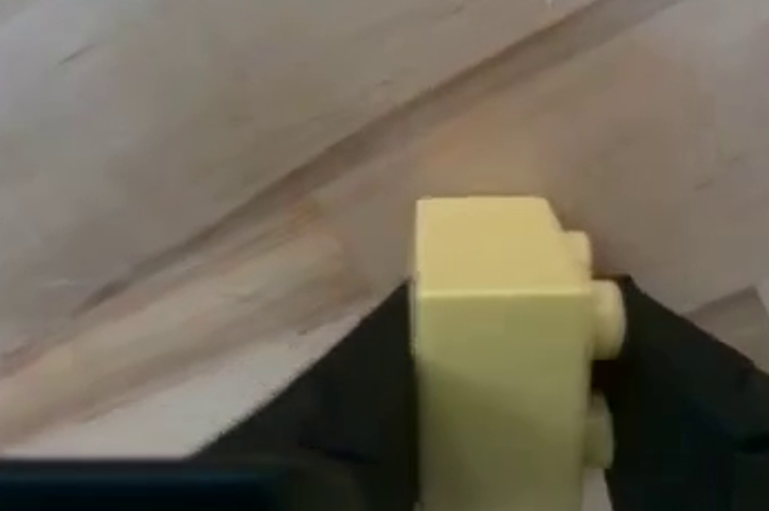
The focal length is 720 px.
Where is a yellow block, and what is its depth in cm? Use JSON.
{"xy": [494, 363], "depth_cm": 8.2}
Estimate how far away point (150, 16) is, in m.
0.104
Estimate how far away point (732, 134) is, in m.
0.103
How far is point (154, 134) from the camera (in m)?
0.109
